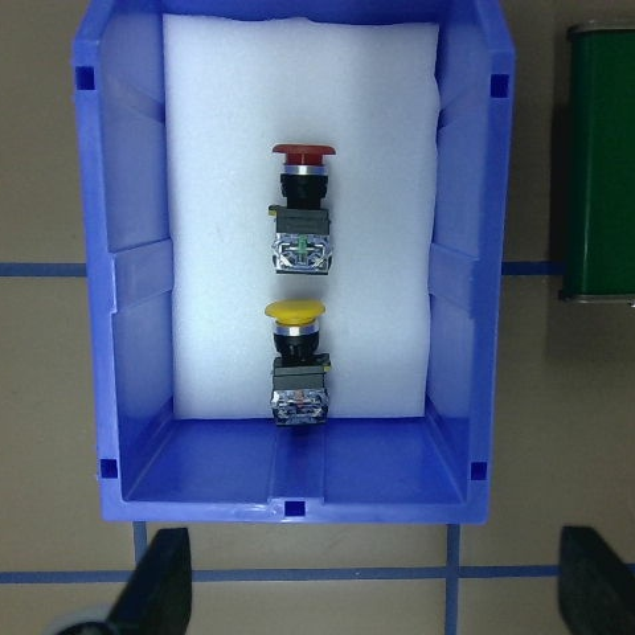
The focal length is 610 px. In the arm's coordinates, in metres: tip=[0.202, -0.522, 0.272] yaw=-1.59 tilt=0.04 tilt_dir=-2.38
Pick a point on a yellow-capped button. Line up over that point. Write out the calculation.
Yellow-capped button: pixel (290, 311)
Where the gripper would land: (342, 351)
Offset right in the image ≈ -0.034 m
Offset up in the image ≈ 0.031 m
Image right, in the arm's axes = (cos(yaw), sin(yaw)) = (cos(-1.59), sin(-1.59)) = (-0.019, -1.000)
Image up, in the arm's axes = (-sin(yaw), cos(yaw)) = (1.000, -0.019)
Move = offset right × image right + offset up × image up = -0.034 × (-0.019, -1.000) + 0.031 × (1.000, -0.019) = (0.032, 0.033) m
Target = tip + move = (0.202, -0.522) + (0.032, 0.033) = (0.234, -0.489) m
Length of the move = √(0.032² + 0.033²) = 0.046 m
Lined up before the move (within 0.02 m)? 0.046 ≥ 0.02, so no
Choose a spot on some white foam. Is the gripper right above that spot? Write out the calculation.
White foam: pixel (254, 86)
Where the gripper would land: (342, 351)
Offset right in the image ≈ -0.052 m
Offset up in the image ≈ 0.171 m
Image right, in the arm's axes = (cos(yaw), sin(yaw)) = (cos(-1.59), sin(-1.59)) = (-0.019, -1.000)
Image up, in the arm's axes = (-sin(yaw), cos(yaw)) = (1.000, -0.019)
Move = offset right × image right + offset up × image up = -0.052 × (-0.019, -1.000) + 0.171 × (1.000, -0.019) = (0.172, 0.049) m
Target = tip + move = (0.202, -0.522) + (0.172, 0.049) = (0.374, -0.473) m
Length of the move = √(0.172² + 0.049²) = 0.179 m
Lined up (within 0.02 m)? 0.179 ≥ 0.02, so no
